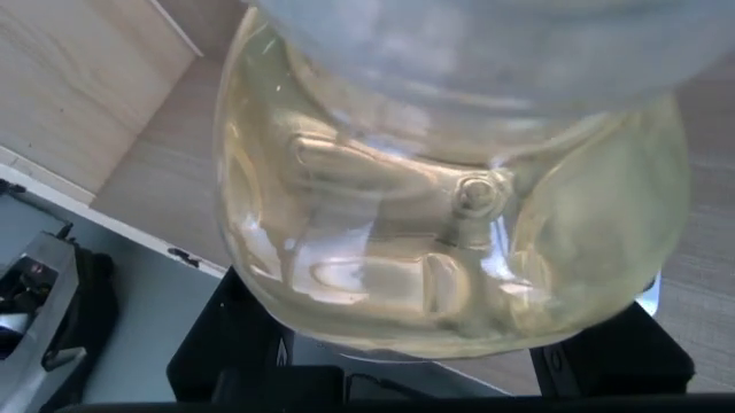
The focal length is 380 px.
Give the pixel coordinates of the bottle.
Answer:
(458, 218)

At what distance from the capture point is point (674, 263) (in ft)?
0.997

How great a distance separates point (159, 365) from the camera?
1.242 metres

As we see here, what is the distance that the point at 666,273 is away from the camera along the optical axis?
302mm

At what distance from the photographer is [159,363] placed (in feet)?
4.086
